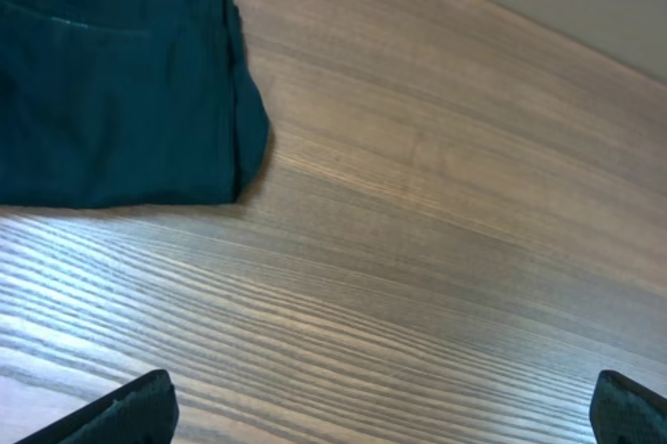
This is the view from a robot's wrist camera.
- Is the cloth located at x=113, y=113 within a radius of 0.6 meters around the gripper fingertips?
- Yes.
